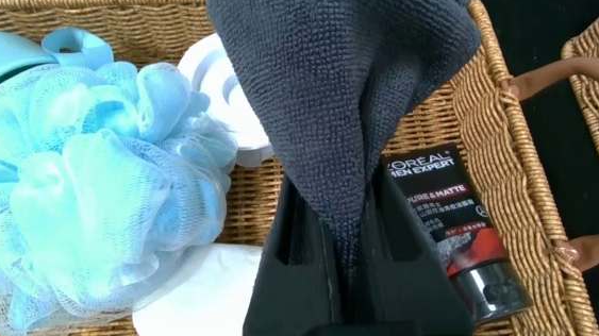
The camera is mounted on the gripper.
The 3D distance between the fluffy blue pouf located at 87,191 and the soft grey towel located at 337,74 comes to 122mm.
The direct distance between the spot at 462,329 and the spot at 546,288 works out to 179mm.
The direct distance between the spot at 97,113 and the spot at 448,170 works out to 225mm.
